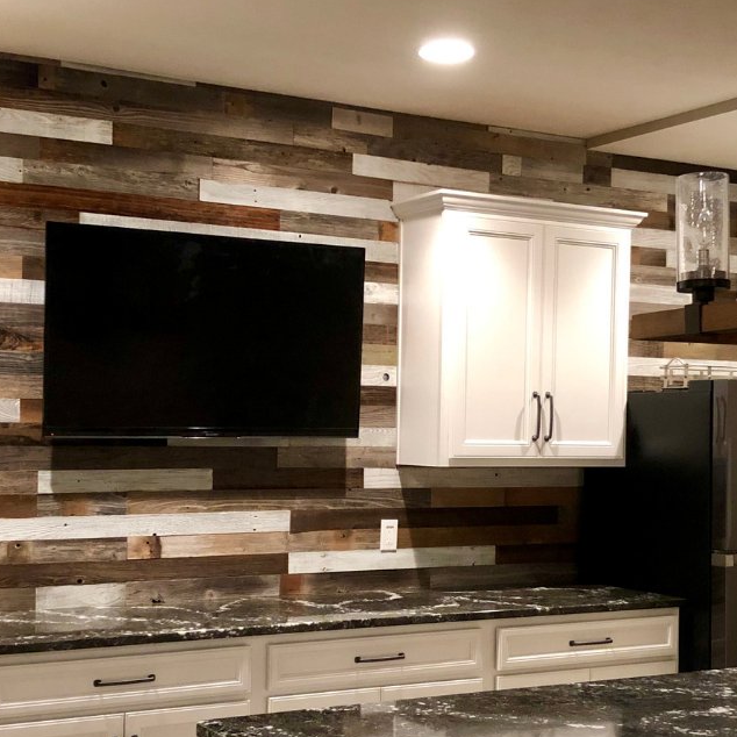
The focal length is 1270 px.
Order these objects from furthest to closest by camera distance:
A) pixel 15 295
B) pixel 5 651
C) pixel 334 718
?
pixel 15 295 > pixel 5 651 > pixel 334 718

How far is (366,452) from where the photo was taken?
464 centimetres

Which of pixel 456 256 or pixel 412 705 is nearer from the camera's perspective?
pixel 412 705

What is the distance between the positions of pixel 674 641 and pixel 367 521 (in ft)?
3.87

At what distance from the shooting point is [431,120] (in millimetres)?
4867

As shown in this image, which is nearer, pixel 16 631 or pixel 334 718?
pixel 334 718

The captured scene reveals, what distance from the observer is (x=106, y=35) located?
3893 millimetres

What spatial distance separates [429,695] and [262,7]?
85.6 inches

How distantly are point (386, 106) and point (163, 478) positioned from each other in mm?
1575

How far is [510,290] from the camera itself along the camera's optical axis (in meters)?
4.54

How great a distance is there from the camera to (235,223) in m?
4.43

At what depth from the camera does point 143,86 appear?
430 centimetres

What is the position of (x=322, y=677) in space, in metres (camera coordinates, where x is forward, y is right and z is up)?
(3.86, -0.14, -0.95)

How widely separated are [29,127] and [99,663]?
172cm

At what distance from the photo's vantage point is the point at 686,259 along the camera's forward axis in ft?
7.40

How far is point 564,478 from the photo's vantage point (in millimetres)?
5096

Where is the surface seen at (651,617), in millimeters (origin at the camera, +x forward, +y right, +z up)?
(4475, 1005, -884)

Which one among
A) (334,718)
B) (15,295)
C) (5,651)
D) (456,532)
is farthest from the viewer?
(456,532)

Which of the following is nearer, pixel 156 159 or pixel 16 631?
pixel 16 631

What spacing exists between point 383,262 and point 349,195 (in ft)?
0.87

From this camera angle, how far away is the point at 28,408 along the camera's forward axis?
403 centimetres

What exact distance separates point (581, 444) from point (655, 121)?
125 centimetres

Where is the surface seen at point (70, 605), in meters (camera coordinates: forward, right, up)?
(4.05, -0.96, -0.76)
